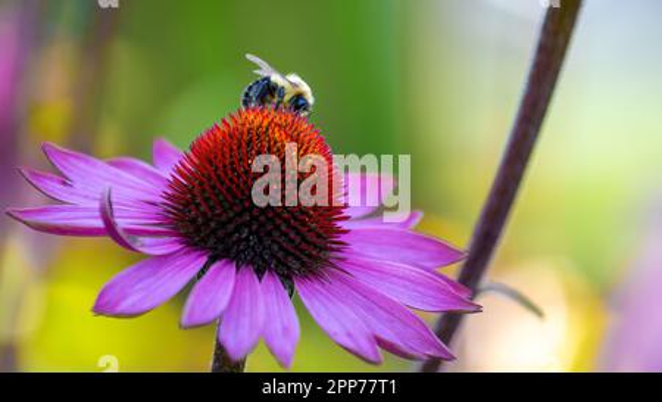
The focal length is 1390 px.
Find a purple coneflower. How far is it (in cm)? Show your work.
Pixel: (250, 245)
Endpoints: (25, 174), (475, 307)
Size in pixels = √((475 − 25)² + (307 − 174)²) = 469 px
True size ≈ 8.5 cm
Distance = focal length × true size / size in pixels = 1390 × 8.5 / 469 = 25.2 cm
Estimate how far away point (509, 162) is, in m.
0.257
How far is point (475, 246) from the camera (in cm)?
26.0
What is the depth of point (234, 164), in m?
0.260
